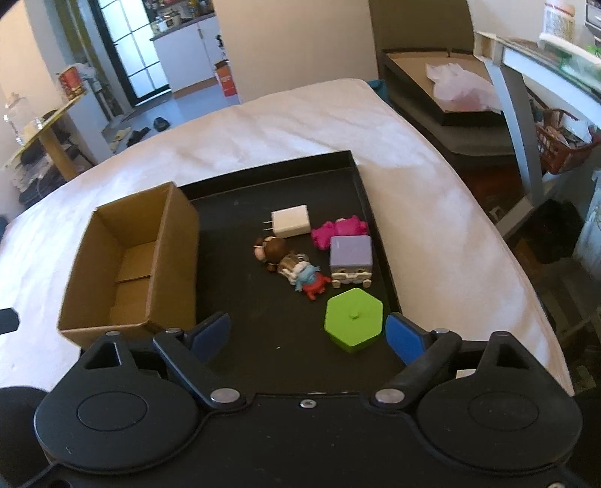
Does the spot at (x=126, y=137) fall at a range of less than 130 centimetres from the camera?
Nope.
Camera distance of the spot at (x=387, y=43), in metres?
0.658
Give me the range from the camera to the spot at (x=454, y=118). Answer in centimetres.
50.0
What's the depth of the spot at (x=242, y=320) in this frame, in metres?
0.313
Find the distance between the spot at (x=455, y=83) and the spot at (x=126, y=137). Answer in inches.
103.6
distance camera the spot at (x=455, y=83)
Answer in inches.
19.4
